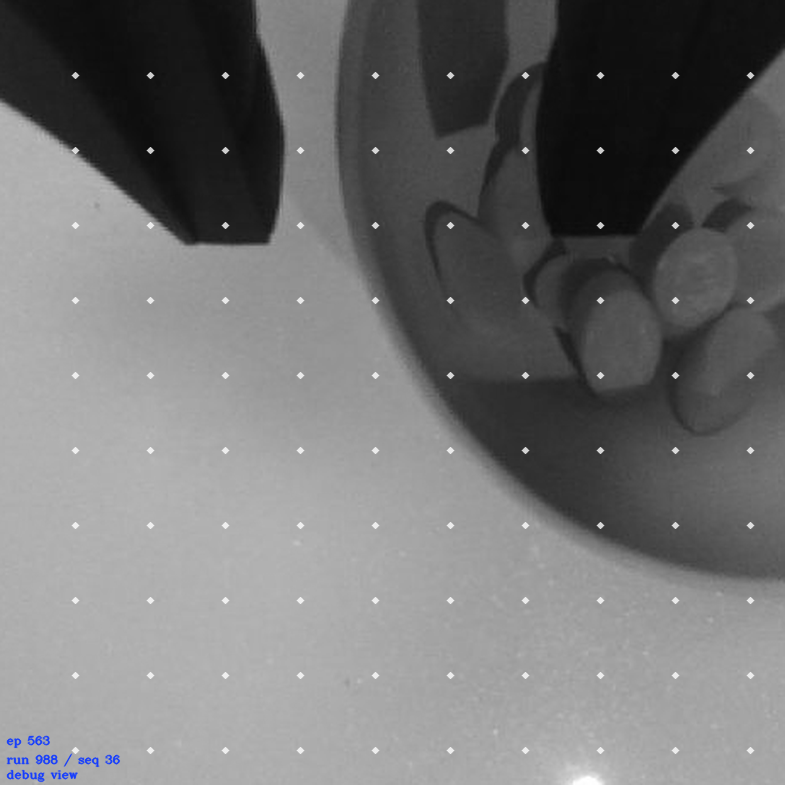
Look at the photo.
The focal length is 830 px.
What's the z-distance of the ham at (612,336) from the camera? 0.165 metres
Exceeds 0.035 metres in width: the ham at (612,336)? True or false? false
